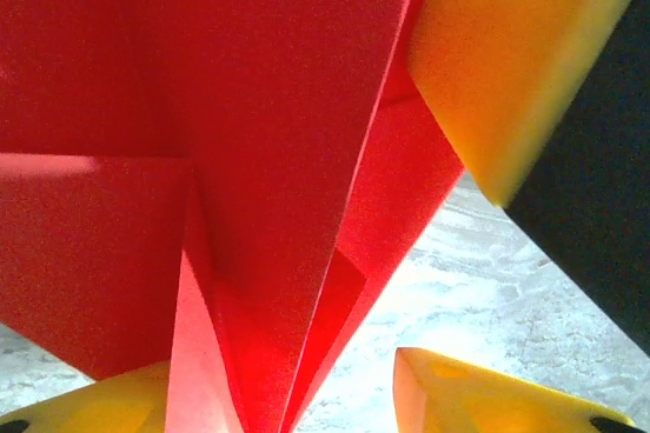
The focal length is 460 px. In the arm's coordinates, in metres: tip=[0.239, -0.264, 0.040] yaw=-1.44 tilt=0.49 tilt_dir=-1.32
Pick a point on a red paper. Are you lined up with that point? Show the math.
Red paper: at (160, 40)
Spot straight below the gripper: (256, 308)
Offset right in the picture: about -0.019 m
Offset up in the picture: about 0.064 m
Picture right, in the arm's axes = (cos(yaw), sin(yaw)) = (cos(-1.44), sin(-1.44)) = (0.130, -0.991)
Picture up, in the arm's axes = (-sin(yaw), cos(yaw)) = (0.991, 0.130)
Move = offset right * picture right + offset up * picture up = -0.019 * (0.130, -0.991) + 0.064 * (0.991, 0.130) = (0.061, 0.027) m
Target = tip + move = (0.239, -0.264) + (0.061, 0.027) = (0.300, -0.237) m
Length of the move = sqrt(0.061^2 + 0.027^2) = 0.067 m
Lined up (within 0.02 m)? 0.067 >= 0.02, so no
